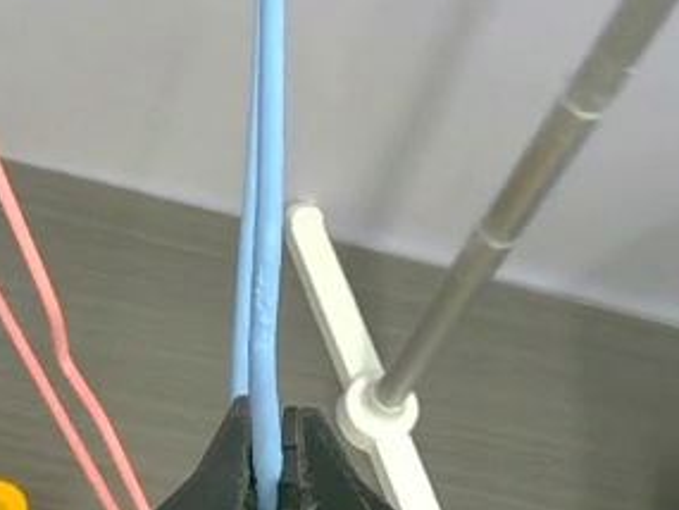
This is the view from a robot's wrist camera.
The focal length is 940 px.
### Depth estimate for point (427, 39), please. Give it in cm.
64.0

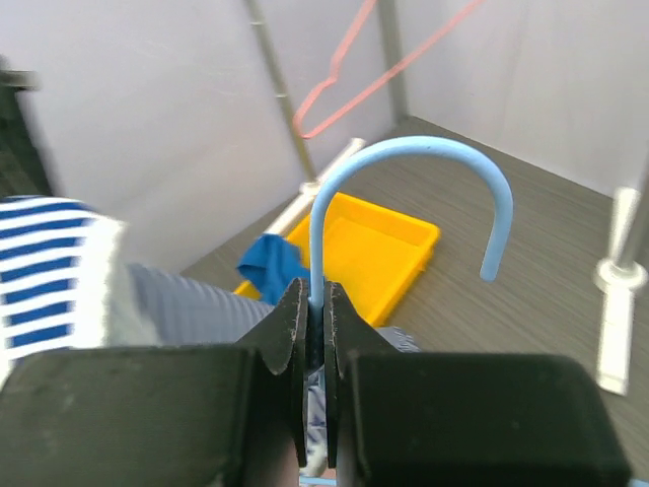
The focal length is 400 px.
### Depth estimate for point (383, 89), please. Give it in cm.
97.0

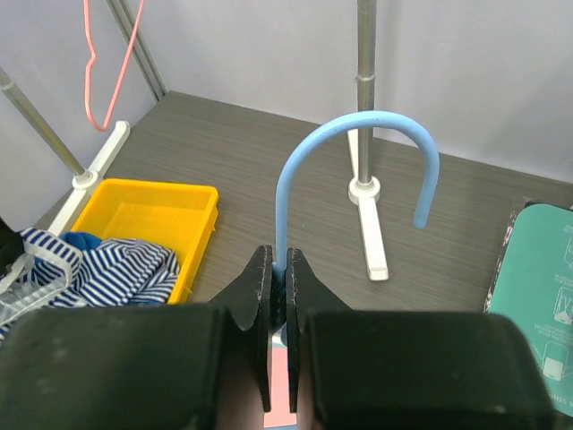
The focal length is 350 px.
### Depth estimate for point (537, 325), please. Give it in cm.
45.2

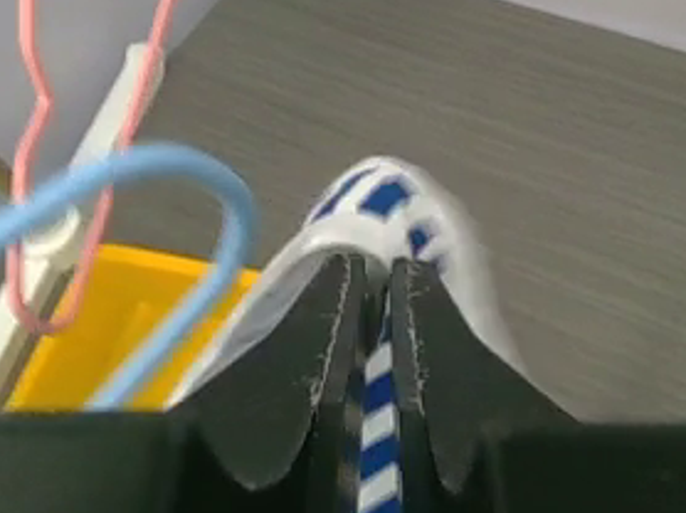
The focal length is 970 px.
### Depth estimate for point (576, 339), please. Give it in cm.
61.2

